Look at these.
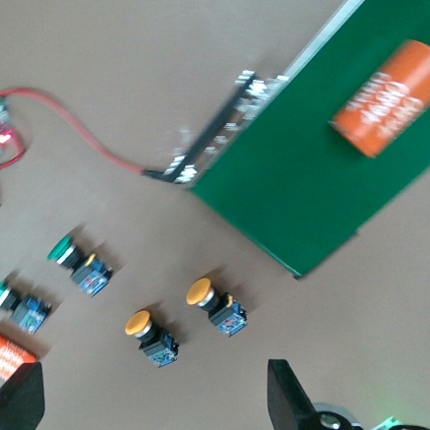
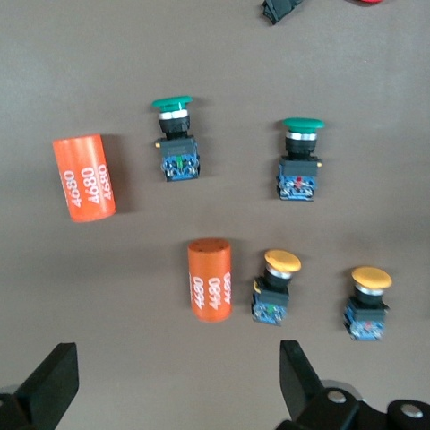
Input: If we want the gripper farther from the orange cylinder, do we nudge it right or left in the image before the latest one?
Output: left
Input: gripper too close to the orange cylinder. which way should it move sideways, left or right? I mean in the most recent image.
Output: right
